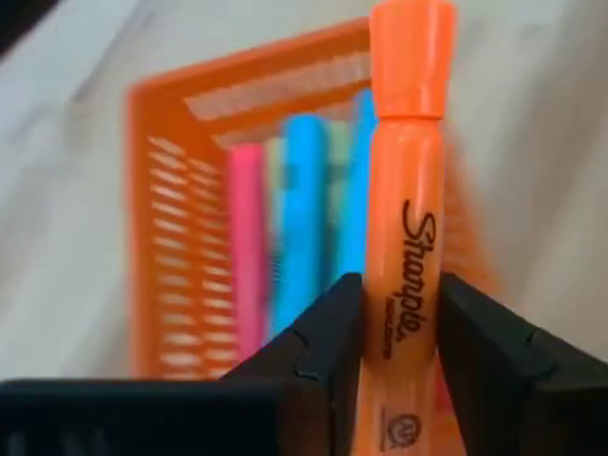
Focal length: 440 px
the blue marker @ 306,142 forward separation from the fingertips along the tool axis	7.5 cm.
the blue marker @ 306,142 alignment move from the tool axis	Left by 3.2 cm / up by 2.5 cm.
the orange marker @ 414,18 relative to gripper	Right by 0.1 cm / up by 6.4 cm / forward by 0.2 cm.
